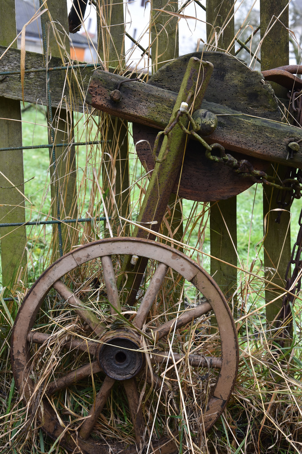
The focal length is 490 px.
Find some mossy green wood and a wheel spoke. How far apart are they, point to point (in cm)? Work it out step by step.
Mossy green wood: pixel (165, 171), depth ≈ 148.6 cm
Wheel spoke: pixel (66, 344), depth ≈ 150.9 cm
Gap in the image plane ≈ 60.8 cm
Depth gap = 150.9 − 148.6 = 2.3 cm
Straight-line distance = √(gap in the image plane² + depth gap²) = √(60.8² + 2.3²) = 60.8 cm
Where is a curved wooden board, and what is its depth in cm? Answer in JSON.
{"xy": [222, 93], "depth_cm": 153.2}
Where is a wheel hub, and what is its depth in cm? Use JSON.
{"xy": [120, 354], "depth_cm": 142.4}
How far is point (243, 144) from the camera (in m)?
1.51
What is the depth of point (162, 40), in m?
1.72
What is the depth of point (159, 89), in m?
1.51
